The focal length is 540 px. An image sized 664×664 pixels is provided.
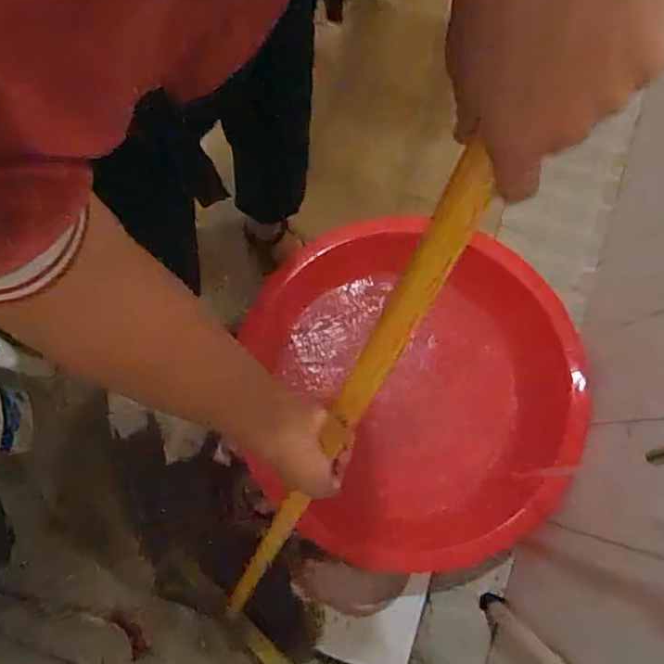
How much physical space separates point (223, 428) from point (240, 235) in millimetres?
454

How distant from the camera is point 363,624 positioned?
1.149 metres

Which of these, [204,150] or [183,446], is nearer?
[204,150]

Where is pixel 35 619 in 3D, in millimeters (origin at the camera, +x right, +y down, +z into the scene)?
(-570, 554, 1012)

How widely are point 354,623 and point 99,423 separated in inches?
28.26

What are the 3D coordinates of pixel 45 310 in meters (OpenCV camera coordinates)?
(-0.619, -0.046, 1.154)

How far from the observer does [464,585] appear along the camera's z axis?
1176mm

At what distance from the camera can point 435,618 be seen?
115.0 centimetres

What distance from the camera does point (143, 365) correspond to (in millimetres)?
1224

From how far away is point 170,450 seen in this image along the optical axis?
1.185m

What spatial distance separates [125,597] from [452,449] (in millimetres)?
757

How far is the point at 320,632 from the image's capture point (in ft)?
3.684

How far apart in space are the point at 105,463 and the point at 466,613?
0.858 m

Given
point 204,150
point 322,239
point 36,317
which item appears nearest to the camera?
point 204,150

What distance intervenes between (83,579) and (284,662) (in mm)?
448

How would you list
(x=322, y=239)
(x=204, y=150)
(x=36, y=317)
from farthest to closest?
(x=322, y=239), (x=36, y=317), (x=204, y=150)

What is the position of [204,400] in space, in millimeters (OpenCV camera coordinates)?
(-295, 158, 1236)

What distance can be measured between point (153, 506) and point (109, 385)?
288 mm

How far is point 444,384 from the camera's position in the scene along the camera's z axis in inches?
48.89

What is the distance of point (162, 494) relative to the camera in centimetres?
120.9

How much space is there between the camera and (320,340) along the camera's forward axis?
1.255 m

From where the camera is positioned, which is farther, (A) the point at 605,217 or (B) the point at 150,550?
(A) the point at 605,217
